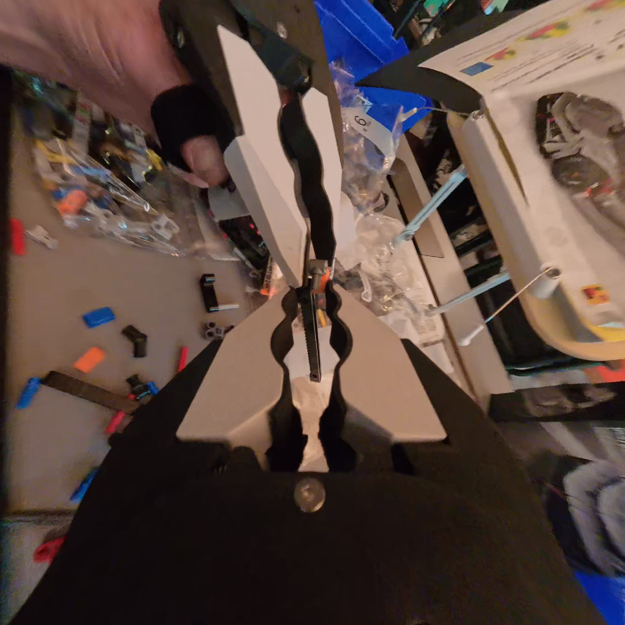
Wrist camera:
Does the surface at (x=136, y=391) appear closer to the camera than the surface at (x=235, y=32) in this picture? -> no
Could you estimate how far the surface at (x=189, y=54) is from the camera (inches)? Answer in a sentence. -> Relative to the camera, the surface at (x=189, y=54) sits at a depth of 3.7 inches.
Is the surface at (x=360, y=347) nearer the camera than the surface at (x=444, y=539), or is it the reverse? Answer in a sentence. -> Of the surface at (x=444, y=539) and the surface at (x=360, y=347), the one nearer the lens is the surface at (x=444, y=539).
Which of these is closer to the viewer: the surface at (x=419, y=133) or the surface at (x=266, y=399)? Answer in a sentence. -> The nearer to the camera, of the surface at (x=419, y=133) and the surface at (x=266, y=399), is the surface at (x=266, y=399).
